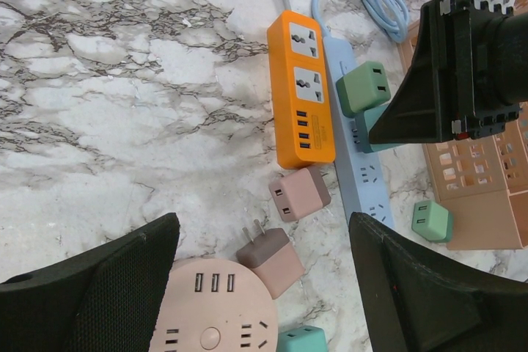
Tearing strips off a print of this image starting at its top, which of the green plug seen at (364, 92) or the teal cube plug seen at (433, 218) is torn away first?
A) the green plug
B) the teal cube plug
Answer: A
Which side of the orange power strip seen at (301, 105) is the midpoint between the teal cube plug seen at (433, 218) and the orange power strip seen at (301, 105), left or right?
A) left
B) right
Answer: B
Trimming one side off the image so that the green plug seen at (364, 92) stays in, which side goes, the left or right?
A) right
B) left
Answer: B
On a centred gripper, which side is a bumper pad against the teal cube plug seen at (433, 218) least needed, left or right?
A) left
B) right
Answer: A
Pick false or true: in the wrist camera view, the gripper is to the left of the green plug seen at (364, 92).
A) true
B) false
Answer: A
